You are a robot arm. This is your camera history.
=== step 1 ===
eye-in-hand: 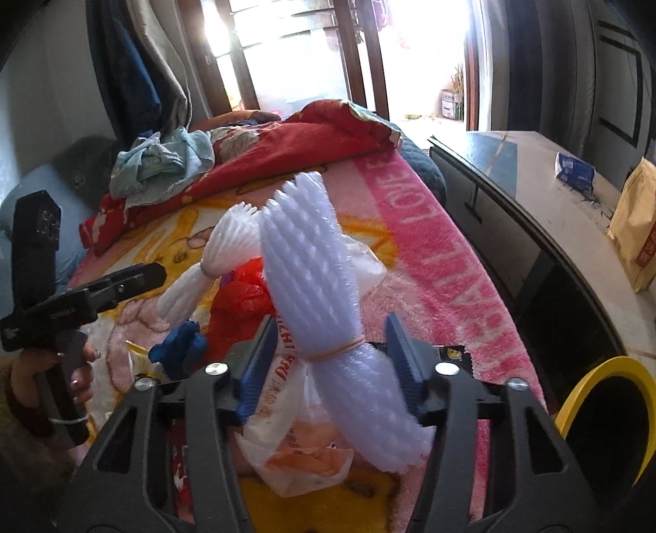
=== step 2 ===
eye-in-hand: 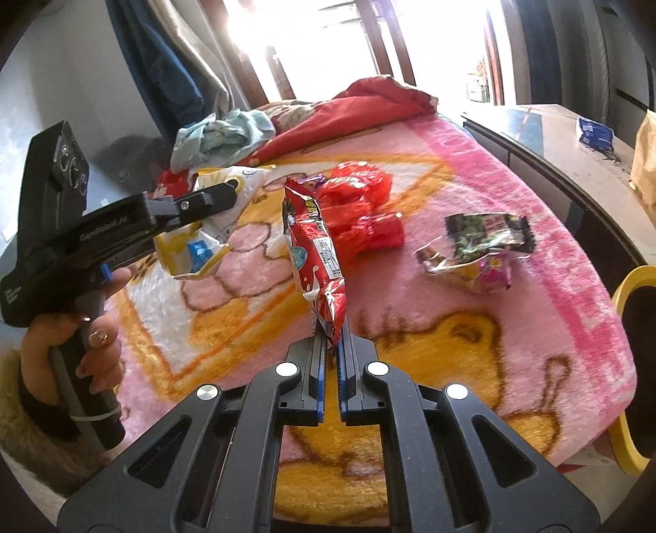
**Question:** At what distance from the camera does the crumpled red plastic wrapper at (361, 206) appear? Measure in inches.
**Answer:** The camera is separated from the crumpled red plastic wrapper at (361, 206) by 8.0 inches.

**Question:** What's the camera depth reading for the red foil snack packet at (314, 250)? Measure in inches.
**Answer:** The camera sees the red foil snack packet at (314, 250) at a depth of 4.9 inches.

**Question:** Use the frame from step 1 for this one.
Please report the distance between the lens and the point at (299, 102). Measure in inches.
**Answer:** Along the camera's viewing axis, the point at (299, 102) is 52.7 inches out.

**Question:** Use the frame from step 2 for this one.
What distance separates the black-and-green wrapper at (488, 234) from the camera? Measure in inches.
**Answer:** By my estimate, the black-and-green wrapper at (488, 234) is 7.2 inches from the camera.

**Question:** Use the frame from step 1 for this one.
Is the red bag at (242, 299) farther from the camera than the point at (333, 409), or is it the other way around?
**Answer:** Measured from the camera, the farther of the red bag at (242, 299) and the point at (333, 409) is the red bag at (242, 299).

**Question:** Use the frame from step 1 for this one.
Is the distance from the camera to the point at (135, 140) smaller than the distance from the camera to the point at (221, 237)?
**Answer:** Nope.

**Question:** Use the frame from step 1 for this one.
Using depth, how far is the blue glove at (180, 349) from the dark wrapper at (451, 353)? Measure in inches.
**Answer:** Straight-line distance, the blue glove at (180, 349) to the dark wrapper at (451, 353): 7.6 inches.

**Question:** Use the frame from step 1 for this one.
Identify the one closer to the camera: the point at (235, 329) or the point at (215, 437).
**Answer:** When the point at (235, 329) and the point at (215, 437) are compared by distance to the camera, the closer is the point at (215, 437).

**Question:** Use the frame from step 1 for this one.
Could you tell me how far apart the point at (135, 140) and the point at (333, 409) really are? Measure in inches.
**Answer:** The 3D distance between the point at (135, 140) and the point at (333, 409) comes to 48.9 inches.

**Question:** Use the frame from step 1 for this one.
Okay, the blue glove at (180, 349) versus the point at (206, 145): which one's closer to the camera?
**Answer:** Looking at the blue glove at (180, 349) and the point at (206, 145), what sits nearer the lens is the blue glove at (180, 349).

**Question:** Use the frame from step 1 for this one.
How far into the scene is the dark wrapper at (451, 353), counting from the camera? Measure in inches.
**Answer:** The depth at the dark wrapper at (451, 353) is 6.0 inches.

